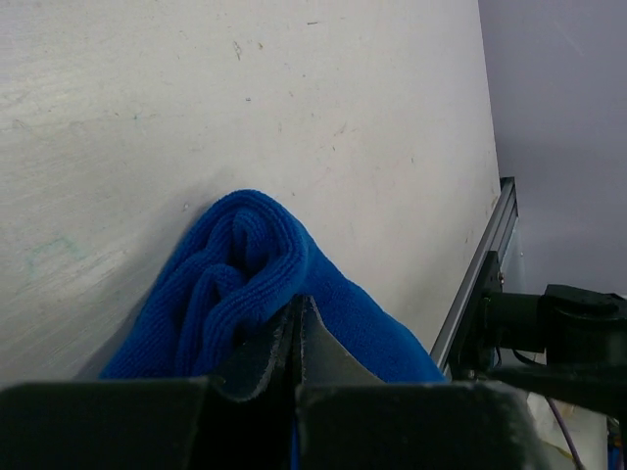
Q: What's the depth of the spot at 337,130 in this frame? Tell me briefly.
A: 222 millimetres from the camera.
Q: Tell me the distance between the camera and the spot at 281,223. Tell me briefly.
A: About 131 millimetres from the camera.
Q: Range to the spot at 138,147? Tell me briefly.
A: 125 millimetres from the camera.
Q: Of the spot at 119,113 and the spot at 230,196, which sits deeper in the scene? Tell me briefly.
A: The spot at 230,196, by depth.
